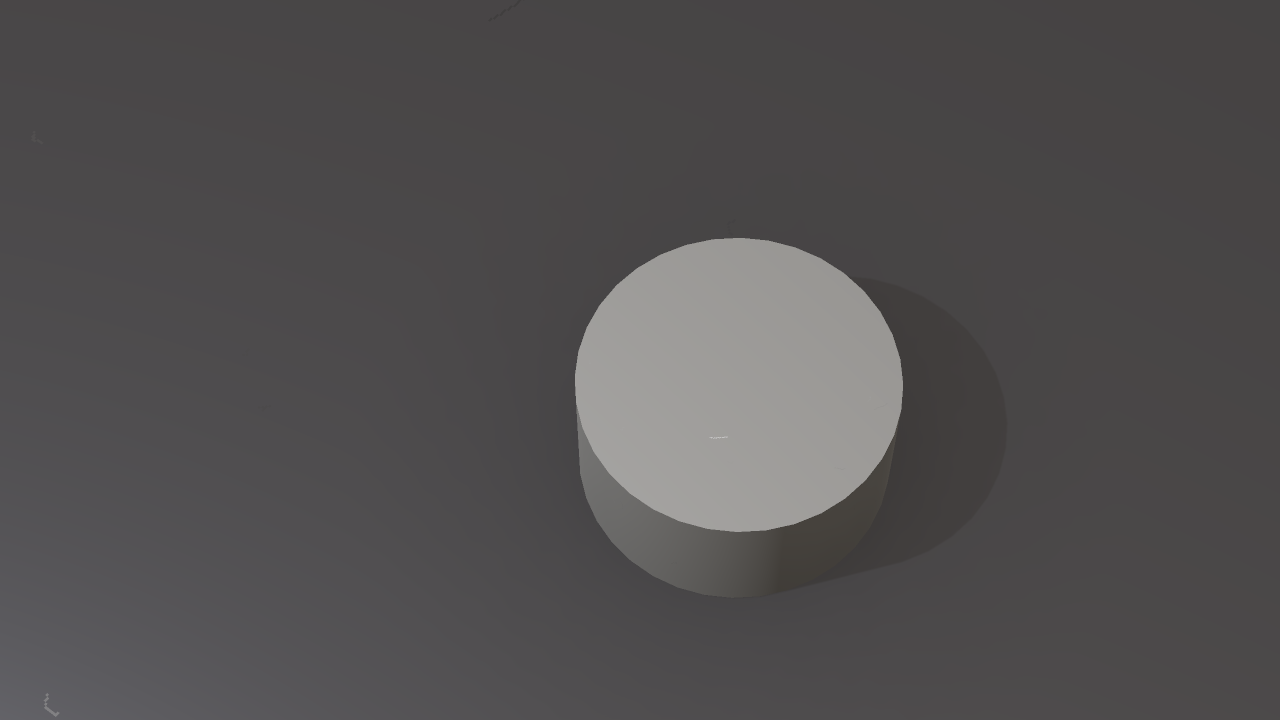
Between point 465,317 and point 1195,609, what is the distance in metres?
0.133

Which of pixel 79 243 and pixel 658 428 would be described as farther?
pixel 79 243

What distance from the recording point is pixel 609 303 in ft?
1.445

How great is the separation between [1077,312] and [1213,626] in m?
0.061

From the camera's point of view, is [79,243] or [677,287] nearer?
[677,287]

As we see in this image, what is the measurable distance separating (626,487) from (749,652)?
1.50 inches

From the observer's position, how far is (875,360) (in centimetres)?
43.6

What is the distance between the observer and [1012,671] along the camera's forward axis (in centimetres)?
44.1

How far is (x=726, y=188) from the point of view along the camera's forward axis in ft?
1.582

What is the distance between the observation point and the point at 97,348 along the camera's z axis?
1.537 ft

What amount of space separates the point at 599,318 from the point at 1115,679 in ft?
0.335

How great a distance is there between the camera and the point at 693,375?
435 mm

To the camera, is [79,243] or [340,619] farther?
[79,243]

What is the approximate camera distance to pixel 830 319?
0.439 m

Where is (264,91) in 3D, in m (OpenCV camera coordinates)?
(-0.068, -0.049, 0.492)

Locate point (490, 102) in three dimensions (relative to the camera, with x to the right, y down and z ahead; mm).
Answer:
(-27, -47, 491)

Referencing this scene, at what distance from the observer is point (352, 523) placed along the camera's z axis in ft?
1.487

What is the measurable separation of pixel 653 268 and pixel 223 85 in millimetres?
98

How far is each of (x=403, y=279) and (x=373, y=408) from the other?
2.5cm

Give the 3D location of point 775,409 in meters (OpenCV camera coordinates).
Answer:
(0.022, 0.008, 0.432)

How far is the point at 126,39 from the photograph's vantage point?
0.497m
